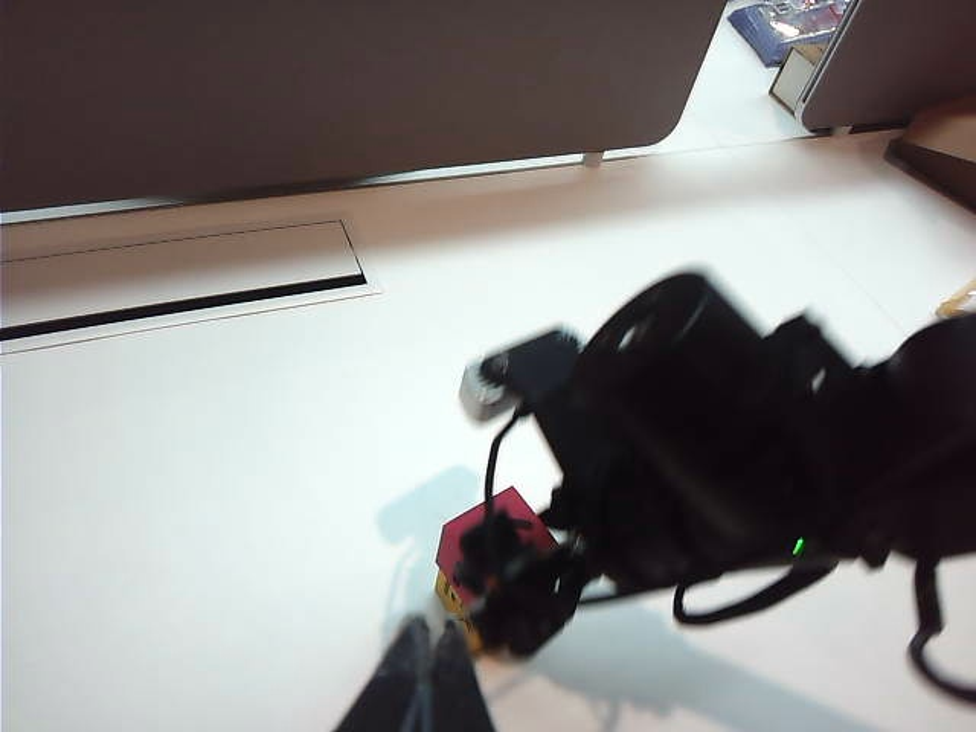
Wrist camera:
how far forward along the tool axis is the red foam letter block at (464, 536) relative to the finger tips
~22 cm
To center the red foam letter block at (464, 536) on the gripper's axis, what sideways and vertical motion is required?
1 cm left; 18 cm down
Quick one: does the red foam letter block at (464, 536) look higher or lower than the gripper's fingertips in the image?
higher
